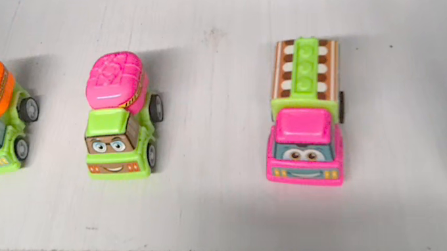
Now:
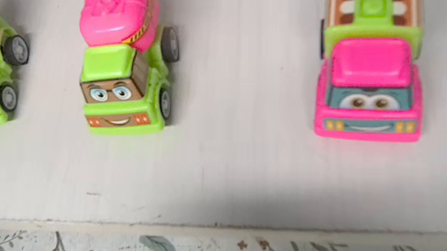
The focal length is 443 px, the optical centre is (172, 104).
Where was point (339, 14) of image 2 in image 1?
[280, 90]
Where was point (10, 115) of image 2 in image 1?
[22, 163]
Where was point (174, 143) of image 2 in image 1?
[158, 187]
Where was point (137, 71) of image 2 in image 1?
[130, 129]
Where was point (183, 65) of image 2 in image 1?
[166, 124]
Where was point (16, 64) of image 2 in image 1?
[28, 121]
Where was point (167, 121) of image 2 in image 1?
[153, 169]
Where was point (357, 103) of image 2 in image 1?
[294, 156]
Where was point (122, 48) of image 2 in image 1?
[119, 111]
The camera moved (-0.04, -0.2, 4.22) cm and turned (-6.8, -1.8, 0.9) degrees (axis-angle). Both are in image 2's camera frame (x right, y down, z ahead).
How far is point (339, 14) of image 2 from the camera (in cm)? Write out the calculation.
Match in image 1: (280, 90)
Lens distortion: small, but non-square pixels can throw off triangulation
Depth ≈ 12.5 cm
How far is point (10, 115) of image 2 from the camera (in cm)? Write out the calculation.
Match in image 1: (22, 163)
Lens distortion: small
Without the rotation = (22, 163) rotated by (6.8, 1.8, -0.9) degrees = (39, 112)
Disparity in x = 39 - 10 = 29 px
Pixels from centre = 39 - 172 = -133 px
Depth = (focal length × move right - pixels from centre × move ahead) / disparity = (443 × (-0.04) - (-133) × 4.22) / 29 = (-17.72 - (-561.26)) / 29 = 543.54 / 29 = 18.7 cm
